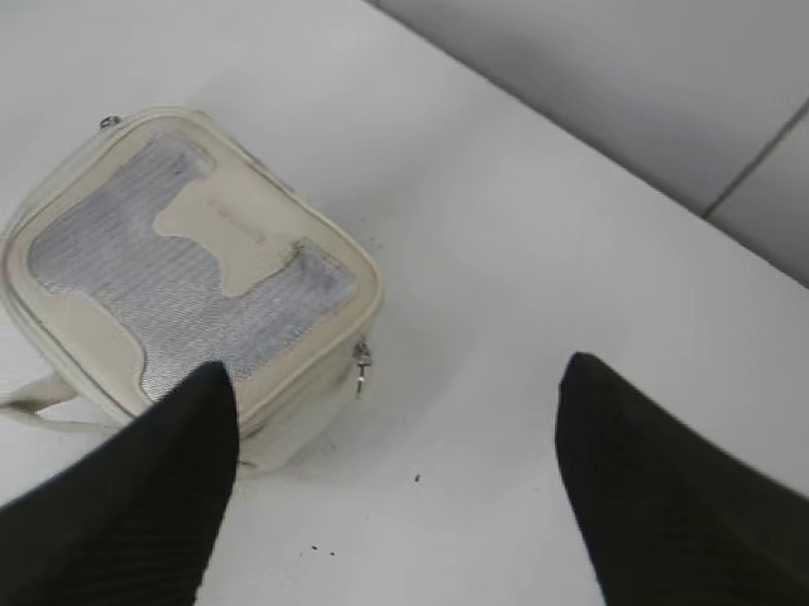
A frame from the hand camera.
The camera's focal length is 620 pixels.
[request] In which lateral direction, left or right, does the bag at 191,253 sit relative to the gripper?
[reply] I'm going with left.
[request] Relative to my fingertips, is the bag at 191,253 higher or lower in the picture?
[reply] In the picture, the bag at 191,253 appears higher than the fingertips.
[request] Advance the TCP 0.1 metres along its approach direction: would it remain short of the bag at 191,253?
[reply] yes
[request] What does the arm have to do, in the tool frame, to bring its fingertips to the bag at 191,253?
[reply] It's 0.106 metres left, 0.048 metres down and 0.204 metres forward.
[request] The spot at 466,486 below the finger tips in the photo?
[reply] Yes.
